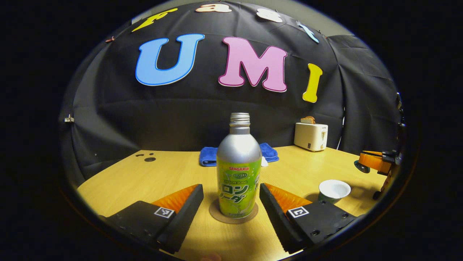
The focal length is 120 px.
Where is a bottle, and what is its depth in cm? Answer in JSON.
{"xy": [238, 151], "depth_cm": 12.4}
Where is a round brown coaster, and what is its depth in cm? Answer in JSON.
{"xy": [214, 208], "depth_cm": 17.3}
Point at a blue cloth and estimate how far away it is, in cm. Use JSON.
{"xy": [208, 160], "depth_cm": 40.2}
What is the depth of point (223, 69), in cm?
40.8
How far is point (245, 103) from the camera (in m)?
0.49
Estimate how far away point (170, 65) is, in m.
0.34
